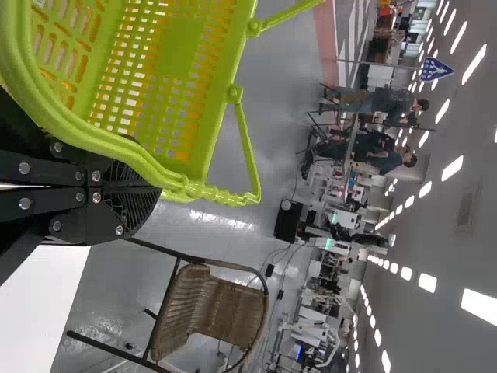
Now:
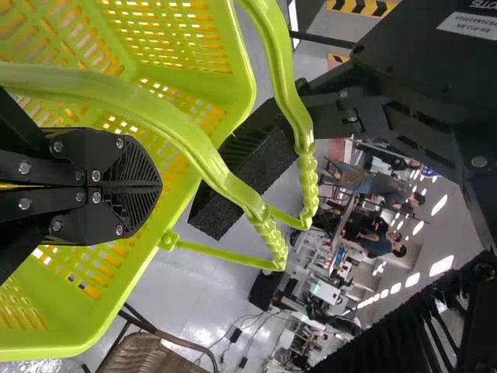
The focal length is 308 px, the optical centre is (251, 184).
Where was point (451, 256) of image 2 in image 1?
[461, 157]
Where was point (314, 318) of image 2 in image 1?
[340, 238]
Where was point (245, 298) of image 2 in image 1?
[271, 235]
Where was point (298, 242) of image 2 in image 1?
[310, 175]
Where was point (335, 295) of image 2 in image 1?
[352, 220]
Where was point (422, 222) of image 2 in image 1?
[427, 132]
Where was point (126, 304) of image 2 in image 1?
[168, 251]
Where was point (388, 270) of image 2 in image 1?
[400, 186]
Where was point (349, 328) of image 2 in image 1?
[374, 240]
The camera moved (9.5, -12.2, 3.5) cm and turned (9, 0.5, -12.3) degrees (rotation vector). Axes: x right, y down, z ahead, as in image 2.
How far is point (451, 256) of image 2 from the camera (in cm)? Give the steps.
Match in image 1: (461, 157)
Lens distortion: small
Without the rotation = (461, 157) rotated by (-9, -0.5, 12.3) degrees = (455, 250)
Shift in y = 250 - 256 = -6 px, too small to triangulate
Depth by eye ≈ 555.5 cm
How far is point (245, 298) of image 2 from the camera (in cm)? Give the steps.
Match in image 1: (271, 235)
Lens distortion: small
Without the rotation = (271, 235) rotated by (-9, -0.5, 12.3) degrees = (252, 289)
Shift in y = 289 - 298 = -9 px, too small to triangulate
Depth by eye ≈ 416.7 cm
